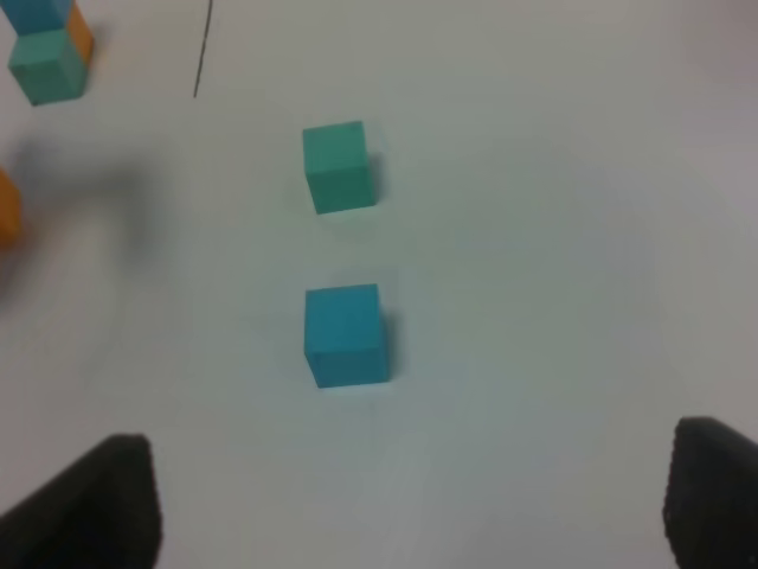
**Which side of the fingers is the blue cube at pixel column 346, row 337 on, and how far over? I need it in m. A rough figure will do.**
0.02 left

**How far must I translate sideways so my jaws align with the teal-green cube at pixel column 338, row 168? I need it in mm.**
28 left

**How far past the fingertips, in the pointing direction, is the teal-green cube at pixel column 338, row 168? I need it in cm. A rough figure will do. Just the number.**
35

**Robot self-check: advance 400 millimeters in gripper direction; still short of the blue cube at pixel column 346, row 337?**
no

